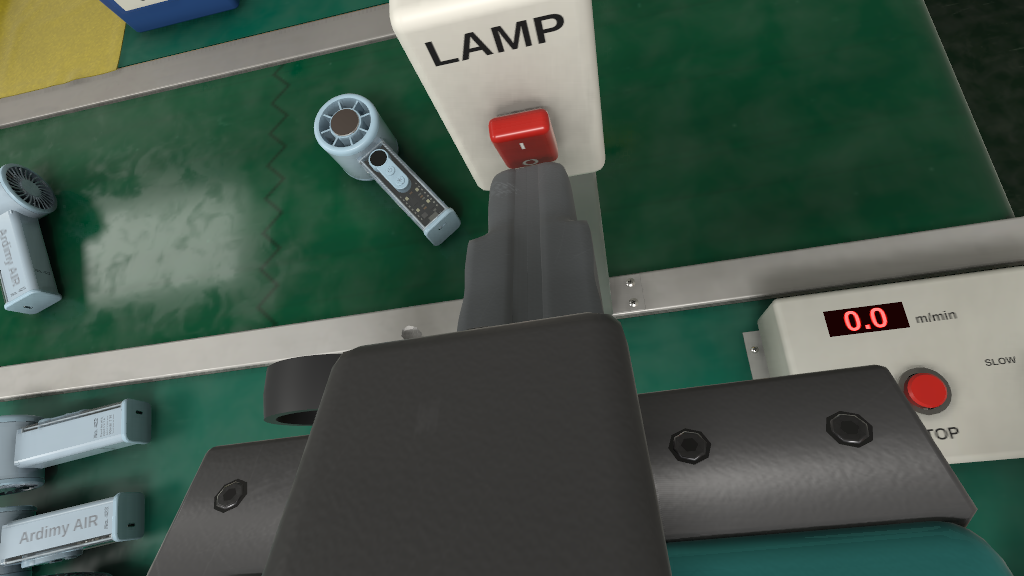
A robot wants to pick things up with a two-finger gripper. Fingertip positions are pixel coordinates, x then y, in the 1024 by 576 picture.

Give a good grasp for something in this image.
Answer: [[370, 192], [411, 153]]

